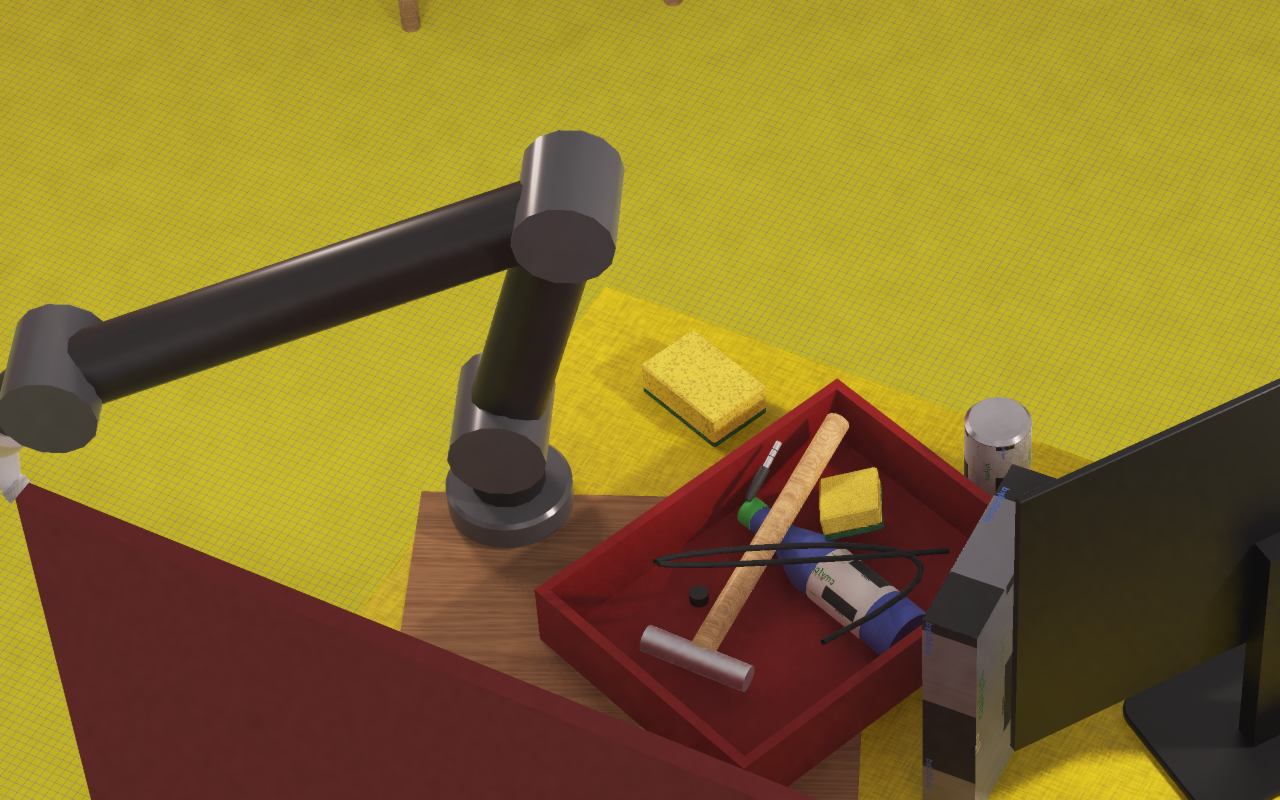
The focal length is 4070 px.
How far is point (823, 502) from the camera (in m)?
3.984
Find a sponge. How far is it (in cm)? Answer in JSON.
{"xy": [851, 504], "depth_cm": 396.4}
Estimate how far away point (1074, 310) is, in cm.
541.3
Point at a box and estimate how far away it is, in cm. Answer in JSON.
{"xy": [973, 656], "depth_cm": 362.3}
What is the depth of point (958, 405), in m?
5.308
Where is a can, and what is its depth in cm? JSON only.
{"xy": [996, 441], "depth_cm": 396.1}
